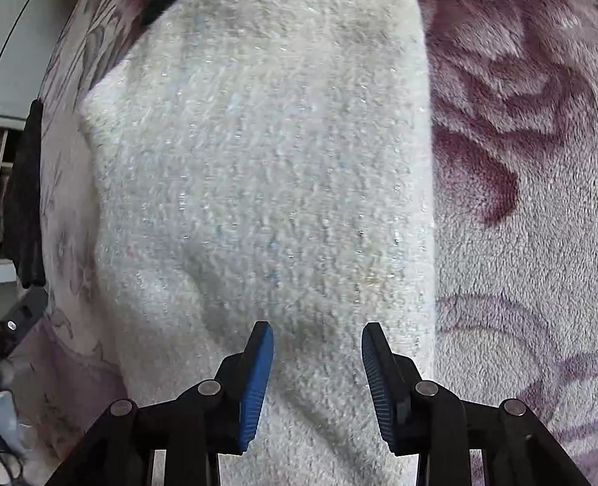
the point at (244, 180) farther than the point at (193, 414) by: 8.0 centimeters
can see the white fuzzy garment: Yes
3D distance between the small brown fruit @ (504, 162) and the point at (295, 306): Not in the image
